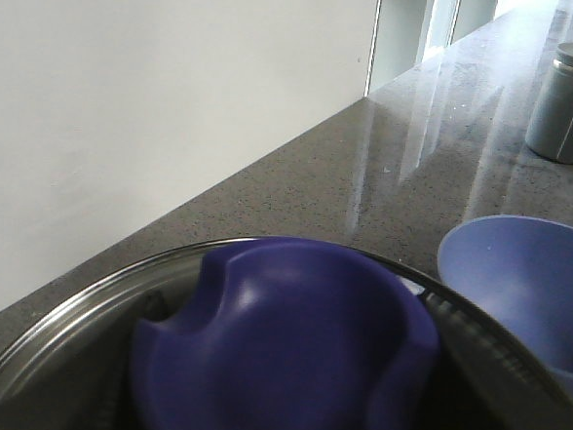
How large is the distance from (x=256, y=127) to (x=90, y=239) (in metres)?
0.209

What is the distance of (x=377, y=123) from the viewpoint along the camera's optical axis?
658mm

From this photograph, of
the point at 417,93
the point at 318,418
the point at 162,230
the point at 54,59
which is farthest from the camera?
the point at 417,93

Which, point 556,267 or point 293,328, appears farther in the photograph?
point 556,267

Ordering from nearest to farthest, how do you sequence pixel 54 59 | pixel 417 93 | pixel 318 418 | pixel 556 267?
pixel 318 418 < pixel 54 59 < pixel 556 267 < pixel 417 93

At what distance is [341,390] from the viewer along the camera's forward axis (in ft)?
0.308

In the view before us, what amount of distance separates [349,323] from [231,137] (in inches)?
15.94

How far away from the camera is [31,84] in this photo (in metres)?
0.304

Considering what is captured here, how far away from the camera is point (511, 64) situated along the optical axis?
0.907 meters

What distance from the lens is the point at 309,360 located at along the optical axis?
0.098 meters

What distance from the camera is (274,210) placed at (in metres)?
0.478

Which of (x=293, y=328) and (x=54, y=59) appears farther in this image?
(x=54, y=59)

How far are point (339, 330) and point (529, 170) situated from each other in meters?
0.553

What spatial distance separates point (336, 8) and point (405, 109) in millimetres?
220

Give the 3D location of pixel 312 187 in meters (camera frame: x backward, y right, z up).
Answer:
(-0.516, 0.028, 0.029)

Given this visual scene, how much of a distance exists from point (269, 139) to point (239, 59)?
0.393 ft

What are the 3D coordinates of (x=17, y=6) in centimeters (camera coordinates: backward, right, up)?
(-27.7, -15.7, 12.2)

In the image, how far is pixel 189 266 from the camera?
18.4 cm

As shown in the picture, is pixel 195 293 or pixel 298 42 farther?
pixel 298 42

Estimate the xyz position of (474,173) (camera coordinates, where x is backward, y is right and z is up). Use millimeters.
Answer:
(-563, 219, 49)

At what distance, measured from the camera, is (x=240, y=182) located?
0.514 metres

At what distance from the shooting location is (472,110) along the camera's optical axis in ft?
2.352

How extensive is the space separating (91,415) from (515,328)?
36.0 centimetres
